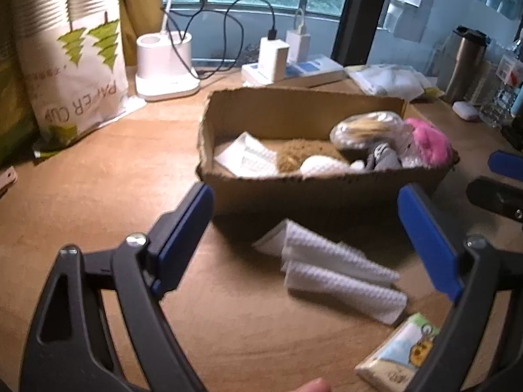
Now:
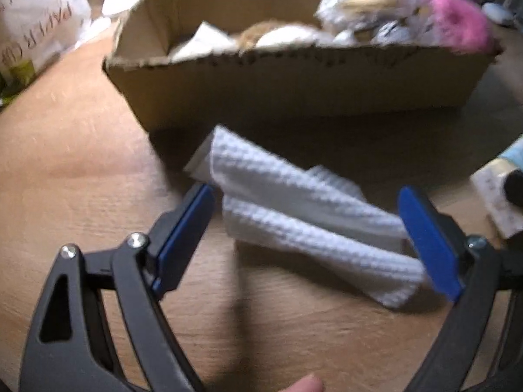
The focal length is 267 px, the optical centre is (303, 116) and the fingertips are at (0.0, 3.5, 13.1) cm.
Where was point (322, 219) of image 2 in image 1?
[347, 271]
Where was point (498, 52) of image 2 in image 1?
[456, 162]
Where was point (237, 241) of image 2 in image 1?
[293, 288]
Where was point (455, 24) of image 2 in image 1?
[427, 148]
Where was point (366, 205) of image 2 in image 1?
[371, 263]
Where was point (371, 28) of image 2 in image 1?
[369, 147]
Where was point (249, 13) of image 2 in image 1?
[277, 124]
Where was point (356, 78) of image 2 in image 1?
[363, 187]
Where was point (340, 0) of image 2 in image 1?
[350, 126]
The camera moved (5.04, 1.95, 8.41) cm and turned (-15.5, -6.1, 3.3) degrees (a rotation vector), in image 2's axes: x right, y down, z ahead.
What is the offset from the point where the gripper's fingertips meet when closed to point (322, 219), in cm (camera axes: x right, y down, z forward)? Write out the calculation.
Same point in image 1: (347, 271)
Lens distortion: too large to triangulate
Estimated depth ≈ 11.2 cm
Right of the camera ≈ 0.8 cm
Down from the camera ≈ 4.6 cm
Offset = (right, down, depth) - fingertips = (0.8, 4.6, 11.2) - (0.0, 3.5, 13.1) = (0.8, 1.1, -1.9) cm
If I closed now, would that point be between the fingertips? yes
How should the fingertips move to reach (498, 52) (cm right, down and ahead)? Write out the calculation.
Same point in image 1: (456, 162)
Lens distortion: too large to triangulate
Estimated depth ≈ 14.8 cm
Right of the camera ≈ 13.9 cm
Down from the camera ≈ -4.5 cm
Offset = (right, down, depth) - fingertips = (13.9, -4.5, 14.8) - (0.0, 3.5, 13.1) = (13.9, -8.0, 1.7) cm
If I closed now, would that point be between the fingertips? no
